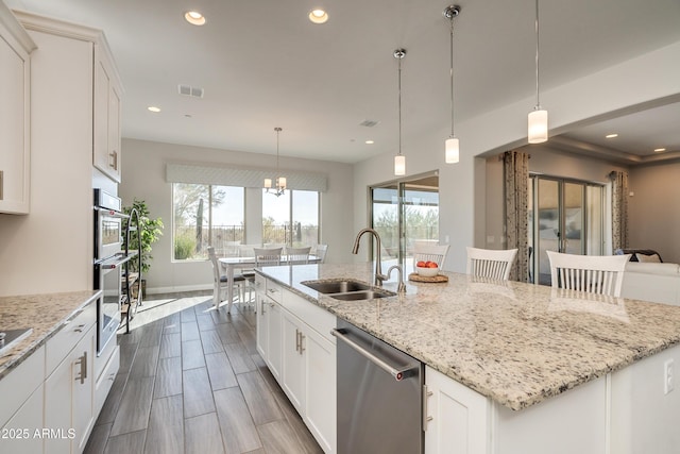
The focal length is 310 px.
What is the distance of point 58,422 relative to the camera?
52.1 inches

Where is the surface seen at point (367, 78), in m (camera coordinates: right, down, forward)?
(0.29, -1.59, 3.33)

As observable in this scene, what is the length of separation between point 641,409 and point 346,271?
76.3 inches

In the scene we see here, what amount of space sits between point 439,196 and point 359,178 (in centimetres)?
280

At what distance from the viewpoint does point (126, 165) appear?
572cm

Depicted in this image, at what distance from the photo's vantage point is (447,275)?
253 cm

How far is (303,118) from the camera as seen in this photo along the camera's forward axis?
4.59 metres

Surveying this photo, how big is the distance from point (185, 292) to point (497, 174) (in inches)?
238

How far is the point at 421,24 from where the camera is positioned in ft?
8.09

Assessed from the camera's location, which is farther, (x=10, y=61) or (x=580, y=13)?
(x=580, y=13)

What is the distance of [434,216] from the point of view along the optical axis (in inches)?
225

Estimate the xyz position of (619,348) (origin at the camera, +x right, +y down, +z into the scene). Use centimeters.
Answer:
(89, 39, 100)

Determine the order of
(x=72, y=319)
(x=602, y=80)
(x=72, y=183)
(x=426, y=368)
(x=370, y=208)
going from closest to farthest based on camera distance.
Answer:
(x=426, y=368)
(x=72, y=319)
(x=72, y=183)
(x=602, y=80)
(x=370, y=208)

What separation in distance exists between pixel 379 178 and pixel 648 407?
6.07m

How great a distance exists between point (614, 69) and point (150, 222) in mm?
6704

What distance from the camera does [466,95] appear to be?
12.3 feet

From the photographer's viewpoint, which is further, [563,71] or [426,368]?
[563,71]

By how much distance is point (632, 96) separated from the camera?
294 centimetres

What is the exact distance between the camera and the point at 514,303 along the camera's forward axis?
62.9 inches

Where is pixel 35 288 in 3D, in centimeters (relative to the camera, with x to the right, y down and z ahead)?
(-173, 35, 178)

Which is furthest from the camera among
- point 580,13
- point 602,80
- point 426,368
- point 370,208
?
point 370,208

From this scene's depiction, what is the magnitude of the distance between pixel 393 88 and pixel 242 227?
4451 millimetres

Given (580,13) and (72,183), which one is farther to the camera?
(580,13)
